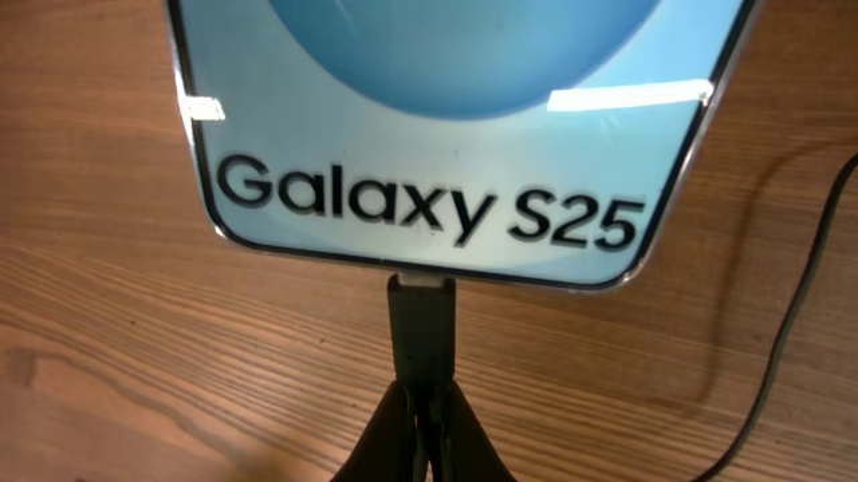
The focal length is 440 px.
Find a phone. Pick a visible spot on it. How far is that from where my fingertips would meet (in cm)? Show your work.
Where the fingertips would meet: at (423, 399), depth ≈ 9.5 cm
Phone: at (451, 138), depth ≈ 5.7 cm
Forward = object depth - fingertip depth = 5.7 - 9.5 = -3.8 cm
Right of the fingertips ≈ 0.4 cm
Down from the fingertips ≈ -4.8 cm
Distance = sqrt(forward^2 + right^2 + down^2) = sqrt((-3.8)^2 + 0.4^2 + (-4.8)^2) = 6.1 cm
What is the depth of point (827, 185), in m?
0.226
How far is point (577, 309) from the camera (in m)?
0.269
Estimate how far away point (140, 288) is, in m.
0.388
